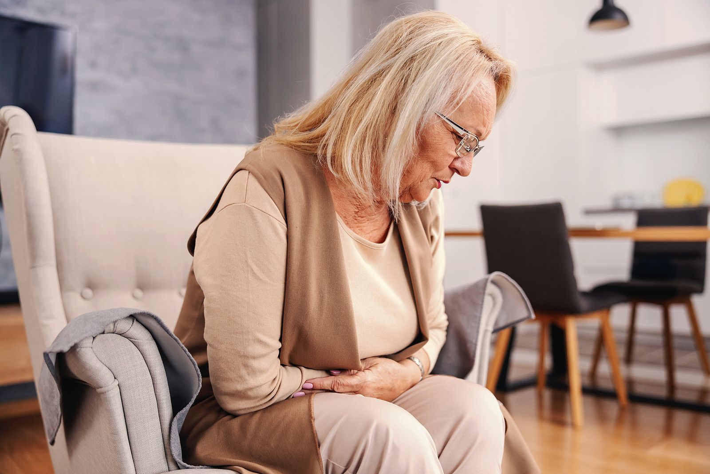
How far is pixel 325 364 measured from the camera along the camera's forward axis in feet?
3.34

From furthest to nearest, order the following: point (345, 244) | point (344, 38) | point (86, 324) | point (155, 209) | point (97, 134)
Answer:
point (344, 38)
point (97, 134)
point (155, 209)
point (345, 244)
point (86, 324)

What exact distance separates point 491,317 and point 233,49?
302 centimetres

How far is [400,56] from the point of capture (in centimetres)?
104

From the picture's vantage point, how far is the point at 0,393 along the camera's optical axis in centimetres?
232

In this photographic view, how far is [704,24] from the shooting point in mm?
4508

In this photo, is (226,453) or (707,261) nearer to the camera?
(226,453)

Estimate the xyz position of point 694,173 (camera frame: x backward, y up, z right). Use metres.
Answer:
(-4.99, 0.50, 2.65)

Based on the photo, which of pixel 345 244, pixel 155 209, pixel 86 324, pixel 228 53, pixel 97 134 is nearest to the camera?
pixel 86 324

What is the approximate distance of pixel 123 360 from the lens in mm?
868

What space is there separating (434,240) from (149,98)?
8.57 feet

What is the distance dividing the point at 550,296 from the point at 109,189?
1.76 metres

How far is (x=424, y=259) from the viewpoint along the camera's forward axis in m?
1.21

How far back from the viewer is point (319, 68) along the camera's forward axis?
4754 millimetres

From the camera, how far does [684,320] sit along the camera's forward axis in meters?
4.62

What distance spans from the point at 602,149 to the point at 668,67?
0.78m

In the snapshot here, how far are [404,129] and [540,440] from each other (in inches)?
62.6

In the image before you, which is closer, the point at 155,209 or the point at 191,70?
the point at 155,209

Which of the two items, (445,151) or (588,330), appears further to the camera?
(588,330)

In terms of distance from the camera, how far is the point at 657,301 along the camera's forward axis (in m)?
3.05

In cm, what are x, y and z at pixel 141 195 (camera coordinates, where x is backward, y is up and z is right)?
(-143, 9, -48)

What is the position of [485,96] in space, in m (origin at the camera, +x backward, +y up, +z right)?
(-1.10, 0.24, 0.23)

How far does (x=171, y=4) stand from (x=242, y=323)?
10.2 ft
